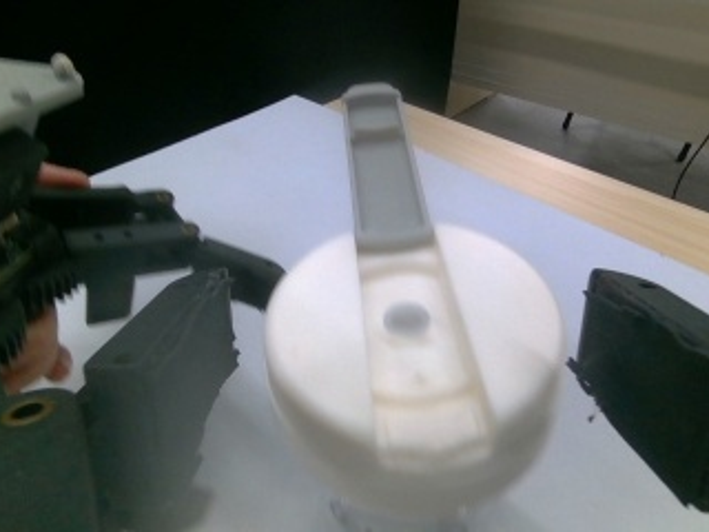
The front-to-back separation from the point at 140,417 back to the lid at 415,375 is 0.044 meters.
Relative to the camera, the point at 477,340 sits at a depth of 0.116 meters.
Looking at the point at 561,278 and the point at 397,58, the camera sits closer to the point at 561,278.
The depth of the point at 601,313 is 0.091 meters.
